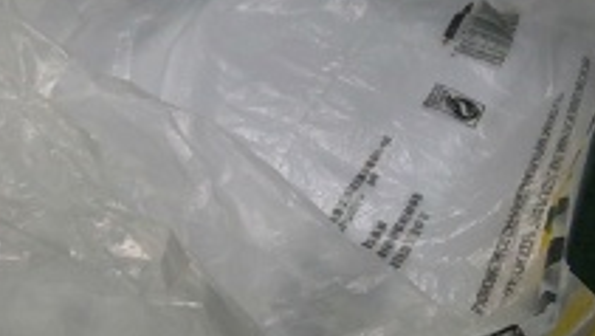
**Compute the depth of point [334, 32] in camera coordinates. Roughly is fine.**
around 27 cm

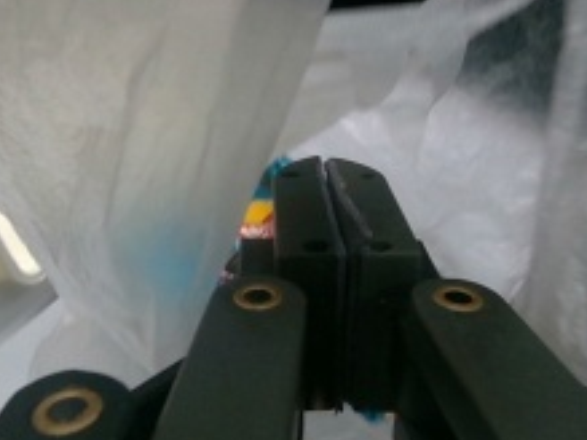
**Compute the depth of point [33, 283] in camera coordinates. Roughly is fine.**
around 34 cm

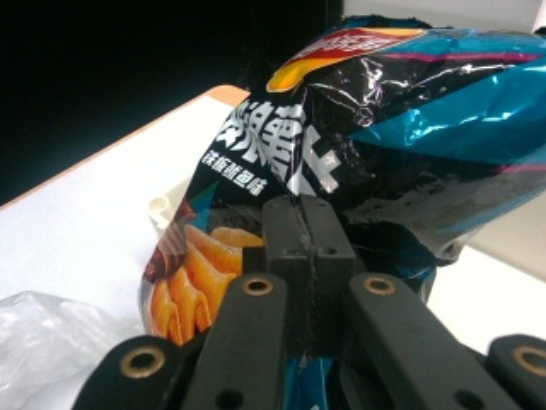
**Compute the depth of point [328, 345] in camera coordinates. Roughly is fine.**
around 8 cm

